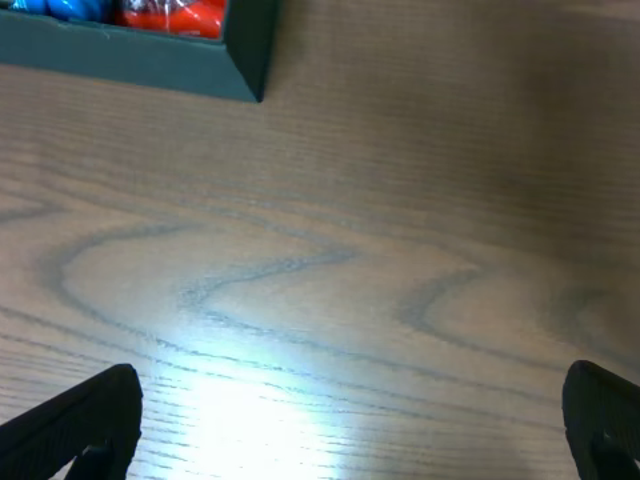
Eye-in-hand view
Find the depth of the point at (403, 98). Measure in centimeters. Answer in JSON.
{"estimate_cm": 27.7}

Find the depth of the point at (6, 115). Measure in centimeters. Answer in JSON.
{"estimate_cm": 29.6}

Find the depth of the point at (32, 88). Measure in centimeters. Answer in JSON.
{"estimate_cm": 29.5}

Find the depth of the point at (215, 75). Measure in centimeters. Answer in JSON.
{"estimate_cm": 24.7}

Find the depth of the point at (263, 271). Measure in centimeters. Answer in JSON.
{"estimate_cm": 27.9}

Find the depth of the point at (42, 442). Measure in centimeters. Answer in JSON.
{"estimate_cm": 6.9}

